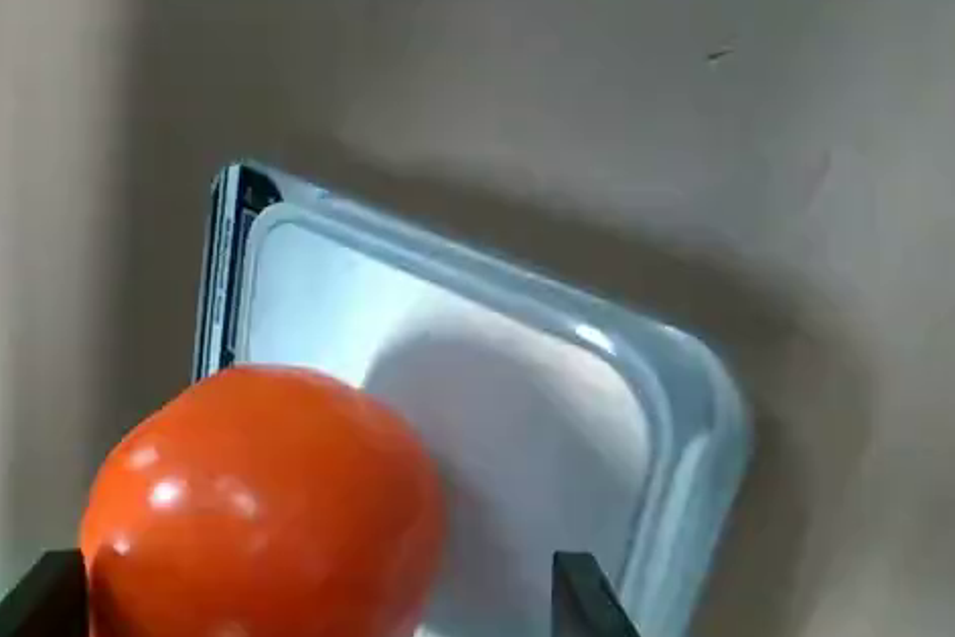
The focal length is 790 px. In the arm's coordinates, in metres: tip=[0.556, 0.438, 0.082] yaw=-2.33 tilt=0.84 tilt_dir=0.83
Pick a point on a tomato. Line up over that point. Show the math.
Tomato: pixel (266, 562)
Spot straight below the gripper: (324, 558)
Offset right in the picture: about 0.006 m (measured in the arm's xy plane; from this camera angle, the point appears left of the landing spot)
Offset up in the picture: about 0.007 m
Picture right, in the arm's axes = (cos(yaw), sin(yaw)) = (cos(-2.33), sin(-2.33)) = (-0.688, -0.725)
Picture up, in the arm's axes = (-sin(yaw), cos(yaw)) = (0.725, -0.688)
Move = offset right * picture right + offset up * picture up = 0.006 * (-0.688, -0.725) + 0.007 * (0.725, -0.688) = (0.001, -0.009) m
New position = tip + move = (0.556, 0.438) + (0.001, -0.009) = (0.557, 0.429) m
Length of the move = sqrt(0.001^2 + (-0.009)^2) = 0.009 m
Already lined up (within 0.02 m)? 0.009 < 0.02, so yes
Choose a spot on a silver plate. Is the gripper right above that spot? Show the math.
Silver plate: pixel (497, 443)
Spot straight below the gripper: (324, 558)
Offset right in the picture: about 0.006 m
Offset up in the picture: about 0.014 m
Picture right, in the arm's axes = (cos(yaw), sin(yaw)) = (cos(-2.33), sin(-2.33)) = (-0.688, -0.725)
Picture up, in the arm's axes = (-sin(yaw), cos(yaw)) = (0.725, -0.688)
Move = offset right * picture right + offset up * picture up = 0.006 * (-0.688, -0.725) + 0.014 * (0.725, -0.688) = (0.006, -0.014) m
New position = tip + move = (0.556, 0.438) + (0.006, -0.014) = (0.562, 0.424) m
Length of the move = sqrt(0.006^2 + (-0.014)^2) = 0.015 m
Lined up (within 0.02 m)? 0.015 < 0.02, so yes
